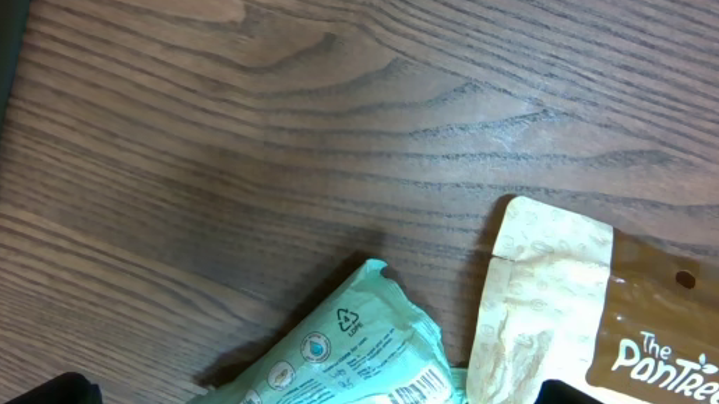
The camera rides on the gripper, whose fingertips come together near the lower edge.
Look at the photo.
the snack bag at (617, 318) side relative to gripper (left/right) = Right
forward distance from fingertips along the gripper's axis to the snack bag at (617, 318) = 70 mm
the teal packet side-to-side offset relative to the gripper = 19 mm right
